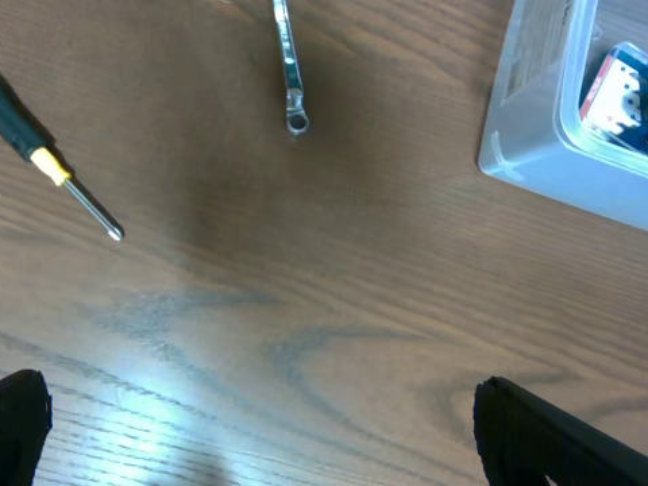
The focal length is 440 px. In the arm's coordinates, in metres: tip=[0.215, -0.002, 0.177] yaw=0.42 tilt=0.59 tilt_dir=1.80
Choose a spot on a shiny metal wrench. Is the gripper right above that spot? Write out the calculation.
Shiny metal wrench: at (297, 120)
Where the gripper would land: (224, 330)
Gap right in the picture ≈ 0.046 m
Gap up in the picture ≈ 0.140 m
Picture right, in the arm's axes = (cos(yaw), sin(yaw)) = (cos(0.42), sin(0.42)) = (0.913, 0.408)
Picture up, in the arm's axes = (-sin(yaw), cos(yaw)) = (-0.408, 0.913)
Move = gap right * picture right + gap up * picture up = 0.046 * (0.913, 0.408) + 0.140 * (-0.408, 0.913) = (-0.015, 0.147) m
Target = tip + move = (0.215, -0.002) + (-0.015, 0.147) = (0.200, 0.145) m
Distance to move = sqrt((-0.015)^2 + 0.147^2) = 0.148 m
Lined up (within 0.02 m)? 0.148 >= 0.02, so no
